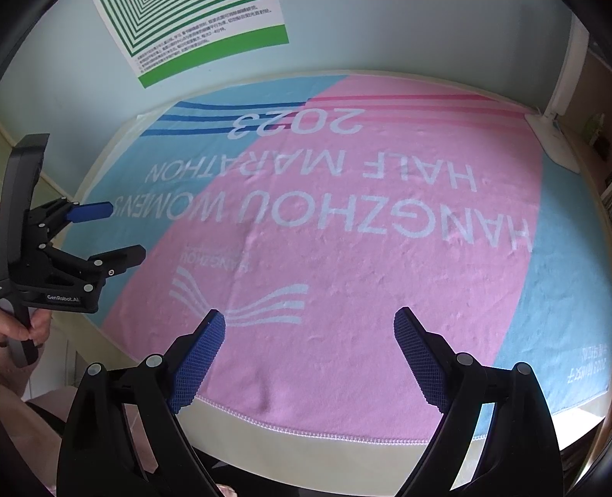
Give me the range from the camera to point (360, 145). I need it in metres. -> approx. 0.286 m
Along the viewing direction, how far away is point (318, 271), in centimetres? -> approx. 22.5 cm
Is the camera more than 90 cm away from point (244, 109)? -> no
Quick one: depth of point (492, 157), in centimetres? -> approx. 24.1 cm
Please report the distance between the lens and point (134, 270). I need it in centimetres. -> approx. 27.5 cm
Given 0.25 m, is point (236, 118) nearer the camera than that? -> no
